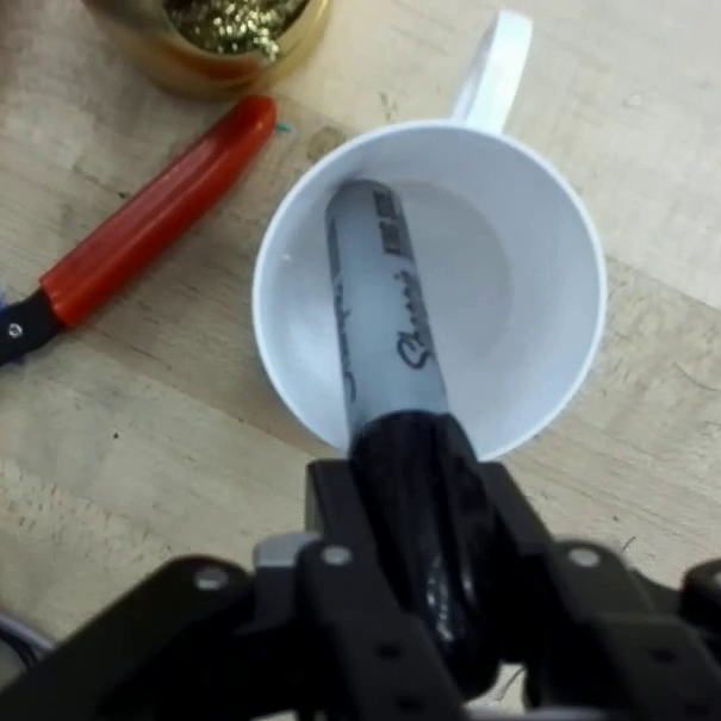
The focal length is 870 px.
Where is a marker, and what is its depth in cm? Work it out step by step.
Pixel: (405, 386)
Edges: (335, 316), (424, 306)
Size in pixels = sqrt((424 - 335)^2 + (316 - 306)^2) = 90 px
True size ≈ 1.9 cm
Depth = focal length * true size / size in pixels = 870 * 1.9 / 90 = 18.4 cm
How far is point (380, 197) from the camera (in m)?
0.21
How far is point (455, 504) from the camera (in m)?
0.15
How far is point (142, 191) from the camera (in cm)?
25.2
